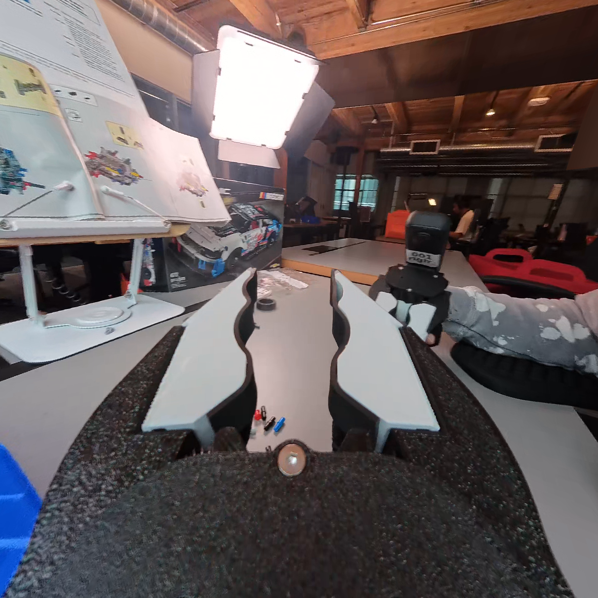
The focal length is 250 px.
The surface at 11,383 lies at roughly 275 millimeters from the camera.
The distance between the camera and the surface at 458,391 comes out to 71 millimeters.
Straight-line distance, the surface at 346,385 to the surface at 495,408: 331 millimeters.
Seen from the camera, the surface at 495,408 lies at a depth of 297 millimeters.
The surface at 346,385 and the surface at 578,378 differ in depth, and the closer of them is the surface at 346,385.
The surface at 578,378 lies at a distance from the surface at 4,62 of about 811 millimeters.
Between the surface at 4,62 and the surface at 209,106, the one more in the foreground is the surface at 4,62.
